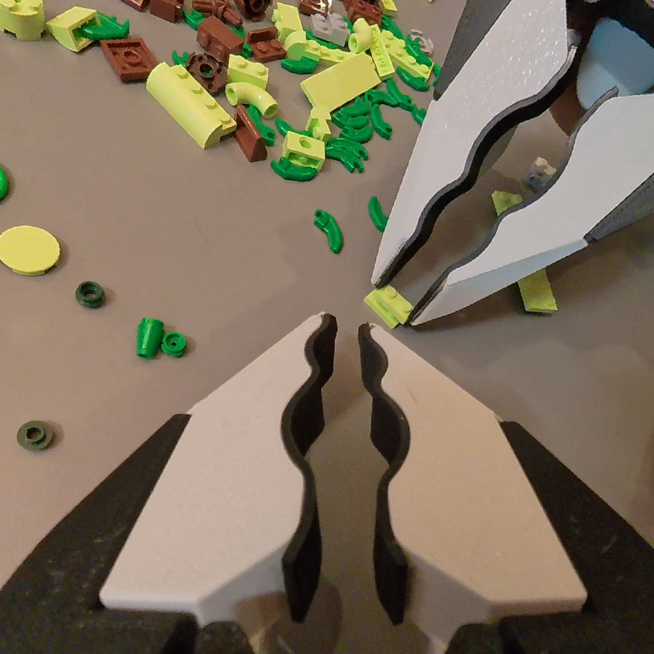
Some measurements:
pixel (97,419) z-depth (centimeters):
14.2
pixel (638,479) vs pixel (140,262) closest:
pixel (140,262)
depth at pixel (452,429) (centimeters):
9.0
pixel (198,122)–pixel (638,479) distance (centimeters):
23.4
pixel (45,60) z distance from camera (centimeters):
19.4
